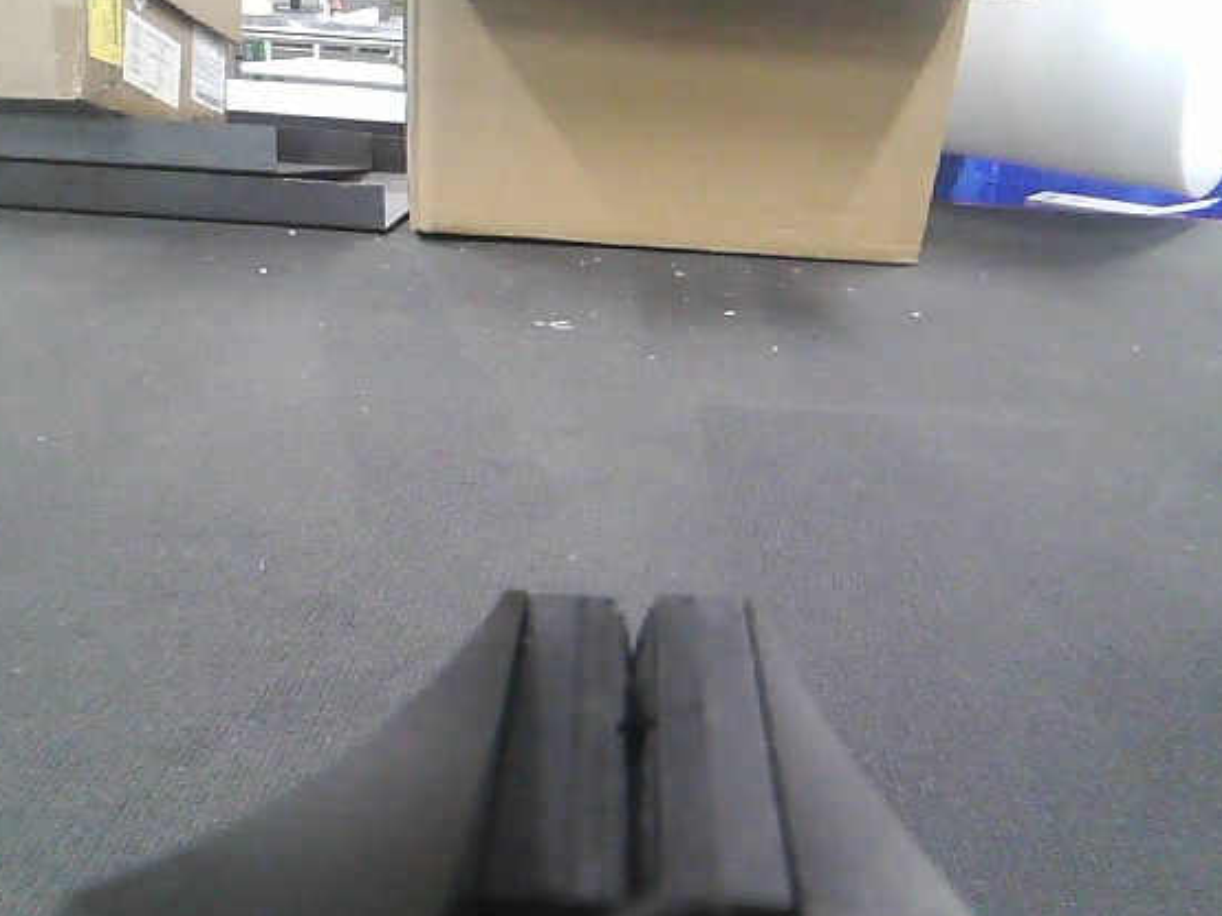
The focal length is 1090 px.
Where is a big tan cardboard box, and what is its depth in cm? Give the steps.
Position in the image: (756, 108)
Endpoints: (410, 108), (947, 108)
Span in the image = 947 - 410 = 537 px
True span: about 44.8 cm
Distance = focal length * true span / span in the image = 1090 * 44.8 / 537 = 90.9 cm
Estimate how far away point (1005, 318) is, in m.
0.826
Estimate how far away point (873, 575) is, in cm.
44.0
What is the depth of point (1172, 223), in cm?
125.0
